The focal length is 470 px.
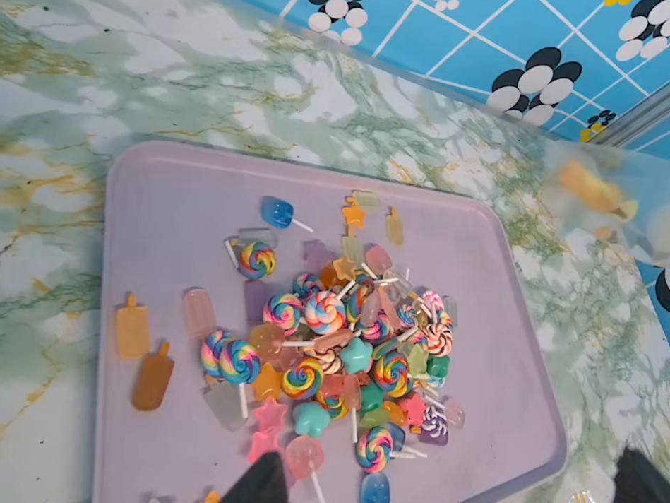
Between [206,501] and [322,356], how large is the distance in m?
0.10

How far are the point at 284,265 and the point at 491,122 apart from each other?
0.41 m

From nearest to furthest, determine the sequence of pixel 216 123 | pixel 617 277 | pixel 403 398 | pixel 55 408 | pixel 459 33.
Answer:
pixel 55 408, pixel 403 398, pixel 216 123, pixel 459 33, pixel 617 277

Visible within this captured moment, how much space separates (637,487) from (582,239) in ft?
2.19

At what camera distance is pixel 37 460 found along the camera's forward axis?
27.7 centimetres

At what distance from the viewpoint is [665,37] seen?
60.5 cm

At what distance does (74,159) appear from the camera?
0.34 meters

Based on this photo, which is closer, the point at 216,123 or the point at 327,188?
the point at 216,123

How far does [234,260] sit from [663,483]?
1.036ft

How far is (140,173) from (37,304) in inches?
3.80

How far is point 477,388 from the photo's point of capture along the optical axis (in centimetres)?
42.9

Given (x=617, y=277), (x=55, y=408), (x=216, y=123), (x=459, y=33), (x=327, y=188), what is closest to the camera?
(x=55, y=408)

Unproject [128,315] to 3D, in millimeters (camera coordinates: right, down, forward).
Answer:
(-114, 33, 316)

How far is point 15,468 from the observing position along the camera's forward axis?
0.27 metres

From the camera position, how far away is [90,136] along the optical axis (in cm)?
35.2

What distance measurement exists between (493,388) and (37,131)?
1.298ft

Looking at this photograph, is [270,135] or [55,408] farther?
[270,135]

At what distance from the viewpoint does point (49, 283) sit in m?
0.31

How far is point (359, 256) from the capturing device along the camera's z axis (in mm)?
420

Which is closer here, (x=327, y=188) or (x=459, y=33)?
(x=327, y=188)

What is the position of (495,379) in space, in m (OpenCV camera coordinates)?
(0.158, 0.115, 0.444)

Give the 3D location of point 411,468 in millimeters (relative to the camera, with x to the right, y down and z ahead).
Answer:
(63, 152, 368)

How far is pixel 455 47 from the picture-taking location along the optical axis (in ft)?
1.92
